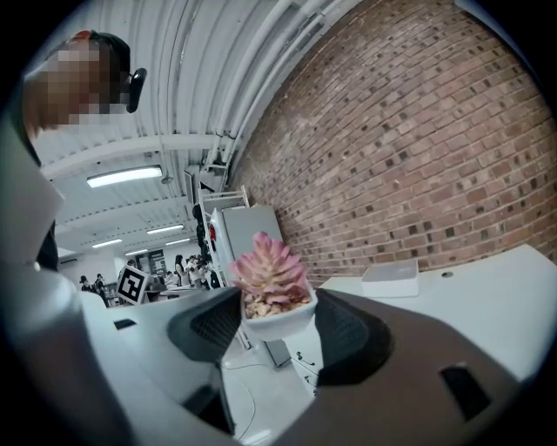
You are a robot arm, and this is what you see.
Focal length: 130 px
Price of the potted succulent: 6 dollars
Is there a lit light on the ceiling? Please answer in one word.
Yes
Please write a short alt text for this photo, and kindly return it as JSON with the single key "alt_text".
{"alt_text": "A gripper holding a pink succulent in a small white pot, in a large room with a brick wall"}
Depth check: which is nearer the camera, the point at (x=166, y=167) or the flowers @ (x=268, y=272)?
The flowers @ (x=268, y=272)
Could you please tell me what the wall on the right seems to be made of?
The wall on the right seems to be made of bricks.
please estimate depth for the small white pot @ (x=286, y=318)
8 cm
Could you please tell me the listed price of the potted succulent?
The potted succulent is listed at 6 dollars.
